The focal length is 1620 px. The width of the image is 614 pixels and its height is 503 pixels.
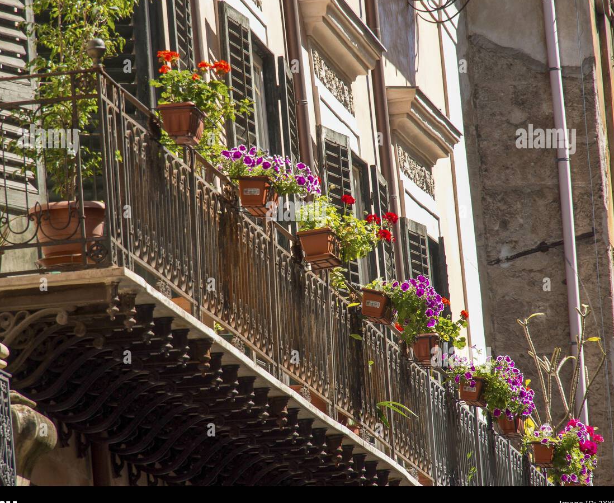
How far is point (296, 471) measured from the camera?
11.7m

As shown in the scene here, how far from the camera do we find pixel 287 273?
10.7 meters

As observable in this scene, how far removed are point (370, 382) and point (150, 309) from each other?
413 centimetres

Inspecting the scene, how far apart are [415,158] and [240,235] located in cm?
889

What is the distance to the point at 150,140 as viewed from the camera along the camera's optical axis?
28.5ft

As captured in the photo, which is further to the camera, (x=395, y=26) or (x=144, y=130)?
(x=395, y=26)

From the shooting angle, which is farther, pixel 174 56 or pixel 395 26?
pixel 395 26

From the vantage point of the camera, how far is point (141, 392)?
30.3ft

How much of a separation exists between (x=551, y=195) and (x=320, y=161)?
26.4 ft

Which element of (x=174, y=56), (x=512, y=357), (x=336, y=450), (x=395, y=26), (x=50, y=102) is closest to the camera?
(x=50, y=102)

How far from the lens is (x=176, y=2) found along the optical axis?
36.6 ft

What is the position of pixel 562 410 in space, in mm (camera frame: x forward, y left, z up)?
(21291, -3338, -2084)

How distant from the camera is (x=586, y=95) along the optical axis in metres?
22.1

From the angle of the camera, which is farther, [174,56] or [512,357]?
[512,357]

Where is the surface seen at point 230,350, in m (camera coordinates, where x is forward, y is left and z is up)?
(9.22, 0.43, -0.56)

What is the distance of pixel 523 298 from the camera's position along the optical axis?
21.9m

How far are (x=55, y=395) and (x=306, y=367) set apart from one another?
2.39 metres

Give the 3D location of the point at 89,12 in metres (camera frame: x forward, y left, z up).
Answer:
(9.23, 1.24, 1.36)

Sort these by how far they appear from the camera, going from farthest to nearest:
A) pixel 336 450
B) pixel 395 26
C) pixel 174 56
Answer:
pixel 395 26
pixel 336 450
pixel 174 56

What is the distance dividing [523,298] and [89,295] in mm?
14490

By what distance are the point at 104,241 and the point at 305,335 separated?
124 inches

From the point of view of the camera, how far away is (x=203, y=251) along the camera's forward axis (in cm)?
929

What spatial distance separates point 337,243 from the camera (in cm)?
1127
